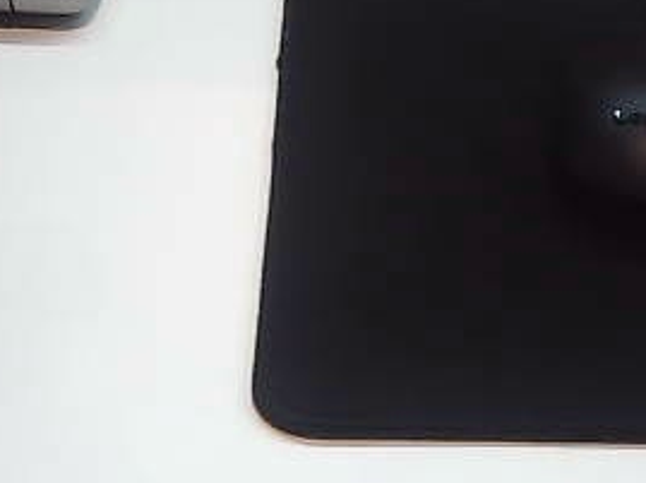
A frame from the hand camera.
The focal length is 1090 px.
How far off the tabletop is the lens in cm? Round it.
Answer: 20
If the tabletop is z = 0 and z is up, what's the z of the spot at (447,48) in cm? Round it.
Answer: 0
